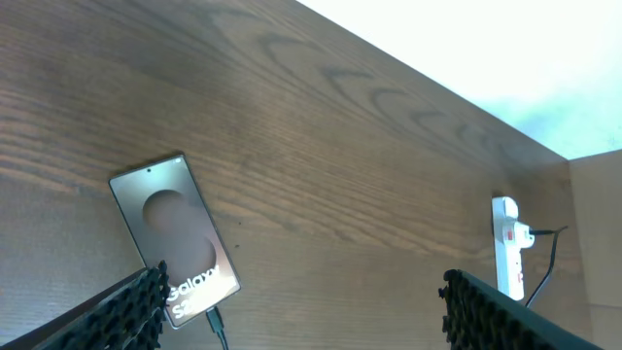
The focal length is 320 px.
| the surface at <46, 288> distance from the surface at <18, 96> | 17.4 centimetres |
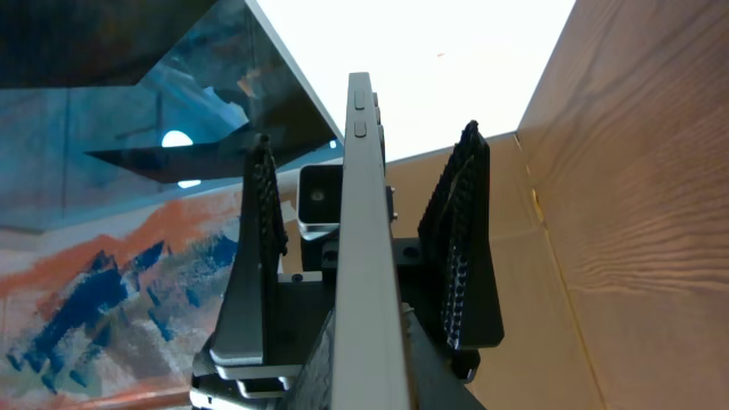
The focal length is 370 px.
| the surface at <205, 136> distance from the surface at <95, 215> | 53.8 centimetres |
